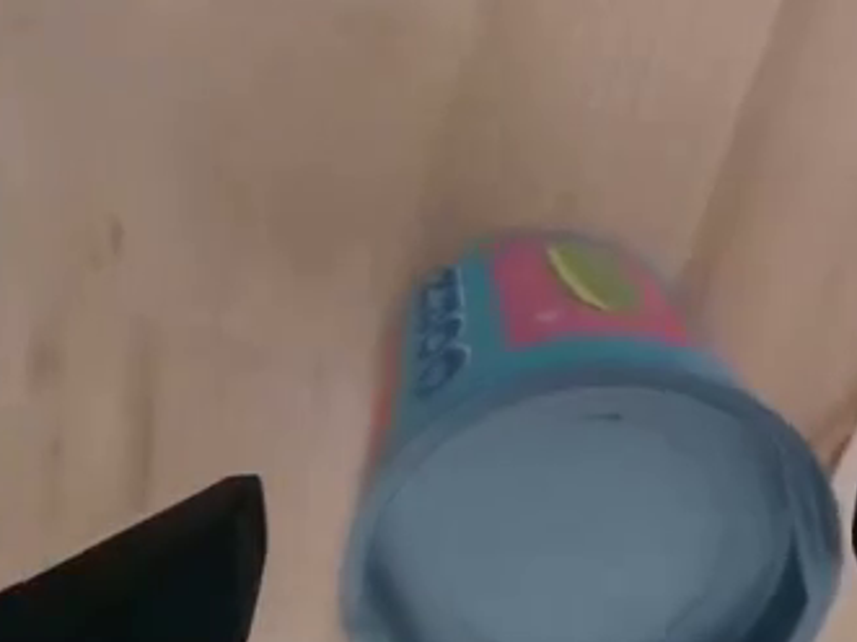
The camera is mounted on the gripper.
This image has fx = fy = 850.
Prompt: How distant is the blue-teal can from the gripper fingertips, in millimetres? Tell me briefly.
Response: 4 mm in a straight line.

